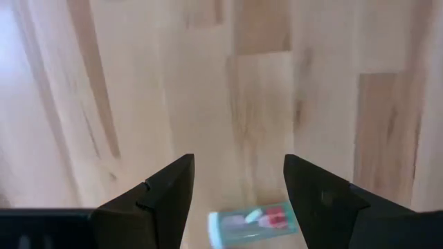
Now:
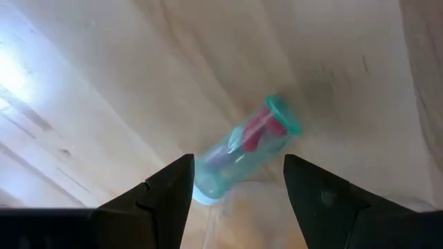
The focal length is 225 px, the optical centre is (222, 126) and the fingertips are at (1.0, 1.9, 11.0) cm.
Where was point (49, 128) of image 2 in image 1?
[118, 157]
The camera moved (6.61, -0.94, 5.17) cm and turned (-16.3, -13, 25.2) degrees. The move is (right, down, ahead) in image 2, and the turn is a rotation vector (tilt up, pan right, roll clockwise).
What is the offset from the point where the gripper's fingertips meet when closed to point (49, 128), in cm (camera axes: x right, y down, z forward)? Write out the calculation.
Same point in image 1: (118, 157)
Lens distortion: small
Corrected for the turn = (118, 157) rotated by (16.3, 13, -25.2) degrees = (183, 122)
Parallax in x = 183 - 49 = 134 px
Pixels from centre = 183 - 222 = -39 px
Depth = (focal length · move right - pixels from centre · move ahead) / parallax = (225 · 6.61 - (-39) · 5.17) / 134 = (1487.25 - (-201.63)) / 134 = 1688.88 / 134 = 12.6 cm
Right of the camera ≈ -9.9 cm
Down from the camera ≈ 0.1 cm
From the fingertips = (right, down, depth) - fingertips = (-9.9, 0.1, 12.6) - (1.0, 1.9, 11.0) = (-10.9, -1.8, 1.6) cm
If I closed now, would that point be between the fingertips? no
